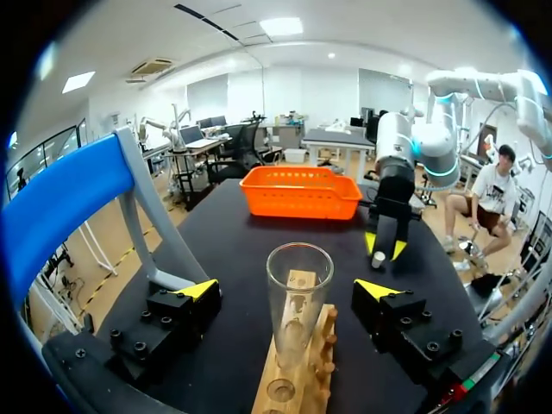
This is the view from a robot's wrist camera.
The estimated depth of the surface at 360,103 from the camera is 401 cm.
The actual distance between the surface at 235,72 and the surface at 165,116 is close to 247 cm.
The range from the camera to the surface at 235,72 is 396 cm.
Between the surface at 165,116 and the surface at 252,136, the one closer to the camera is the surface at 252,136.
